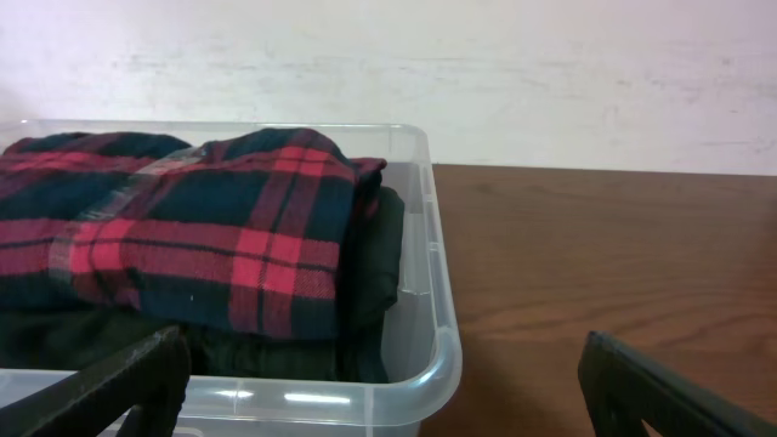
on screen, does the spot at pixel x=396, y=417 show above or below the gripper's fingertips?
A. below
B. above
A
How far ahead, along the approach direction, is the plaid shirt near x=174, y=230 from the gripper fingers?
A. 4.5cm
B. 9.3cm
B
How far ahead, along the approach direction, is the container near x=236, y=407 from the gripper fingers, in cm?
1.8cm
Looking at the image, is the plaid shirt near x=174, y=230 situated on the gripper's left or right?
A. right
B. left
B
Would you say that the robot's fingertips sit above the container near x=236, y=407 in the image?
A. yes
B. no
A
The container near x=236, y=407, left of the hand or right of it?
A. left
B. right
A
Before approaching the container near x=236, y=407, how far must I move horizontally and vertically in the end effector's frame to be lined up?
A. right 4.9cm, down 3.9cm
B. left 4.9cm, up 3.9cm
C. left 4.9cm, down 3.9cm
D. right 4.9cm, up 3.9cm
C
